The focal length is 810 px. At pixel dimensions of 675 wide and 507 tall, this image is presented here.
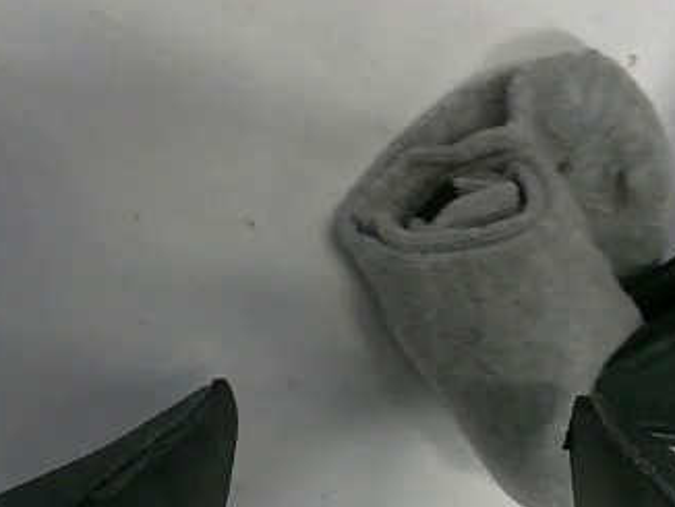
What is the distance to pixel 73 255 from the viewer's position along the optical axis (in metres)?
0.141

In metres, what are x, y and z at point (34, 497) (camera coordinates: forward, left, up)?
(0.095, 0.034, -0.028)

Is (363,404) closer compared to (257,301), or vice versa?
(257,301)

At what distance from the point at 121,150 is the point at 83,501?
0.216ft

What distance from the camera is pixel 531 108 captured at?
0.173 metres

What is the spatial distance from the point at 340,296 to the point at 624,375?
0.205 ft

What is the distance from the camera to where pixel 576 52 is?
0.183m

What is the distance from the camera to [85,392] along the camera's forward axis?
0.148 meters

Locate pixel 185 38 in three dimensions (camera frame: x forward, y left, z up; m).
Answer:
(0.142, 0.025, 0.036)

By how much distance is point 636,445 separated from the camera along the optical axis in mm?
107

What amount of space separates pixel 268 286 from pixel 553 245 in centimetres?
5.6

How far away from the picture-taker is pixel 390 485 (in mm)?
194

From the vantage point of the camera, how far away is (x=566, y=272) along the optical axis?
0.155 meters

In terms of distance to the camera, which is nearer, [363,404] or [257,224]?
[257,224]

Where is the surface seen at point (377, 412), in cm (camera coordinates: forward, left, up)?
(18.6, -0.9, -3.7)

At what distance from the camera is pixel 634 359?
164mm

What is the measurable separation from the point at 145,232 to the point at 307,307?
0.124ft

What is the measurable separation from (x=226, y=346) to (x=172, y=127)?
0.043 metres

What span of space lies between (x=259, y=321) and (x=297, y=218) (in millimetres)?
22

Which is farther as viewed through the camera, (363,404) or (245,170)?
(363,404)

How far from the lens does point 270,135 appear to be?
0.154 metres
